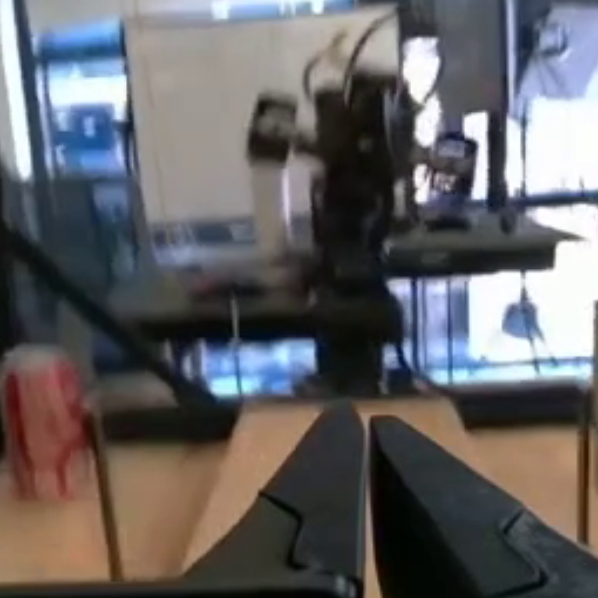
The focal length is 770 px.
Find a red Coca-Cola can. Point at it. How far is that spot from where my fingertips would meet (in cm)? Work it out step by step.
Where the fingertips would meet: pixel (383, 443), depth ≈ 10.9 cm
Red Coca-Cola can: pixel (48, 427), depth ≈ 64.4 cm
Ahead = object depth - fingertip depth = 64.4 - 10.9 = 53.5 cm
Right of the fingertips ≈ -23.0 cm
Down from the fingertips ≈ 7.8 cm
Distance = √(ahead² + right² + down²) = √(53.5² + (-23.0)² + 7.8²) = 58.8 cm
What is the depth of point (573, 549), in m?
0.067
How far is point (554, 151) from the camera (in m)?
3.460
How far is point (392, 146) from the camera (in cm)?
58.5
